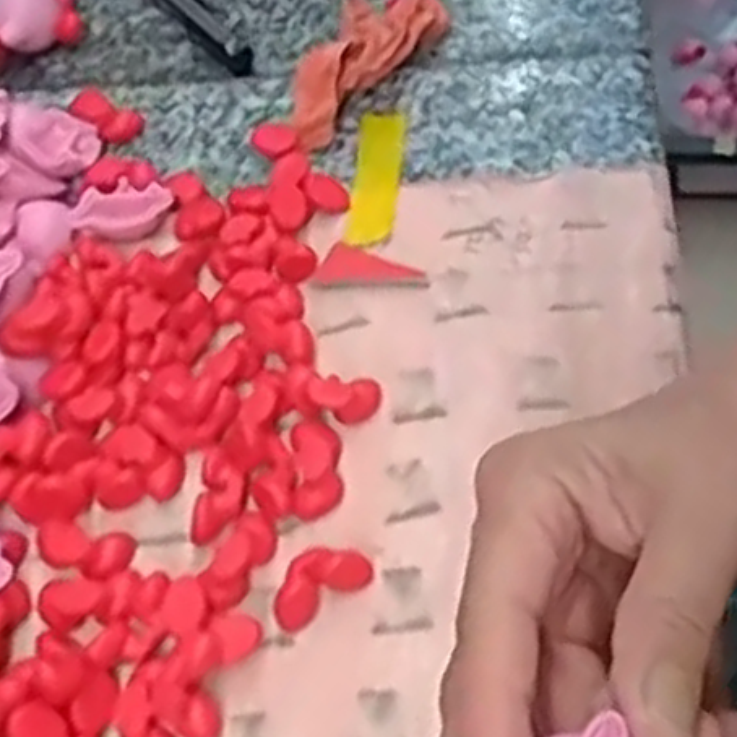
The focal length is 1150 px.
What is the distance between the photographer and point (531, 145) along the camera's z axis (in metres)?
0.435

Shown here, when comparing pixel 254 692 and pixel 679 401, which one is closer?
pixel 679 401

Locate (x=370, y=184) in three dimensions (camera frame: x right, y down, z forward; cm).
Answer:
(0.1, -7.0, 43.5)

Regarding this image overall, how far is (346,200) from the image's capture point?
433 mm

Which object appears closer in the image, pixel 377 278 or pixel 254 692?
pixel 254 692

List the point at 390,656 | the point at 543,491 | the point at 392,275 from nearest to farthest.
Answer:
the point at 543,491 < the point at 390,656 < the point at 392,275

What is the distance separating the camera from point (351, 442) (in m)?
0.389

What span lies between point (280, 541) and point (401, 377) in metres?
0.066

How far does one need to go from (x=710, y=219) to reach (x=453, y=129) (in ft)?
2.816

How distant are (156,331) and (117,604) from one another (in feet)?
0.301

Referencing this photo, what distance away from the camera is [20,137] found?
45.6cm

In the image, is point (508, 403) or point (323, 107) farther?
point (323, 107)

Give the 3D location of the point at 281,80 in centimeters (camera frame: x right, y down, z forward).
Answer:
(-3.6, -11.9, 47.1)

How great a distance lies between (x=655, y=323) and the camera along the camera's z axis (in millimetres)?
390

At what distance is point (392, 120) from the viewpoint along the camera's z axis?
0.449m

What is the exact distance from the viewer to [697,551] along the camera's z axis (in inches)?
10.54

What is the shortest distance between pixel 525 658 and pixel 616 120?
24.4 centimetres

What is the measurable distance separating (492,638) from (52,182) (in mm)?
274

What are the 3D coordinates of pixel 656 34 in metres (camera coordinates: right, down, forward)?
(0.365, -0.423, 1.397)

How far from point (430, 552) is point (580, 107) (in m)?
0.184

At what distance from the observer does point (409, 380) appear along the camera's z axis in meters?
0.392

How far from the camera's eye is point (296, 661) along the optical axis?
364 mm

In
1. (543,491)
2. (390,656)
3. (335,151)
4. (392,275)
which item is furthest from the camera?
(335,151)
